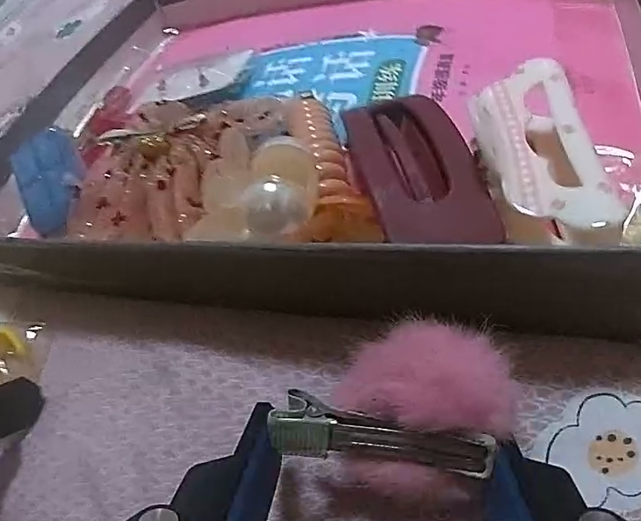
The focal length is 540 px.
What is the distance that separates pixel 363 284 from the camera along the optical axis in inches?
5.34

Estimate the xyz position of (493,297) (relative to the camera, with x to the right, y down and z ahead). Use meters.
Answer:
(0.041, 0.009, 0.125)

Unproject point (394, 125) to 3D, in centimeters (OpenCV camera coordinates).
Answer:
(2.4, -4.5, 17.5)

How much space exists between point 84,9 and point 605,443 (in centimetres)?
55.4

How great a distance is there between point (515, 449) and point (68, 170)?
0.673 ft

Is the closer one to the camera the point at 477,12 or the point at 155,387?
the point at 155,387

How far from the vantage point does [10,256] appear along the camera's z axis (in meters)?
0.195

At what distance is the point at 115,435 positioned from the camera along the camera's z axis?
0.154m

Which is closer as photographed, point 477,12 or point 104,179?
point 104,179

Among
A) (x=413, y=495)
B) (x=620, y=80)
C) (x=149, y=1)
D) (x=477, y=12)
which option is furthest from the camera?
(x=149, y=1)

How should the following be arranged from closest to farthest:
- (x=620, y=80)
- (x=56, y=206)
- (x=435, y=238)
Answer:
(x=435, y=238), (x=620, y=80), (x=56, y=206)

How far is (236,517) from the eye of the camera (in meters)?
0.080

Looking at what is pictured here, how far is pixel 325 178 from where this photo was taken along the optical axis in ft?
0.573

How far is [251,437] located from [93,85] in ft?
0.909

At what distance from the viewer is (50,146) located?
0.218 metres

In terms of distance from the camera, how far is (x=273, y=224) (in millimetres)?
148

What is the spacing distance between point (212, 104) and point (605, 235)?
0.616 ft

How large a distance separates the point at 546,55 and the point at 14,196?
0.897 feet

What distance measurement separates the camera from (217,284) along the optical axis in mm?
157

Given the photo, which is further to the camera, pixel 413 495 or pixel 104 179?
pixel 104 179

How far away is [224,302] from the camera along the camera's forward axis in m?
0.167

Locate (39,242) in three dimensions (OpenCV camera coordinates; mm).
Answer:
(-102, -7, 175)

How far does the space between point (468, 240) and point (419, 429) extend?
0.055m
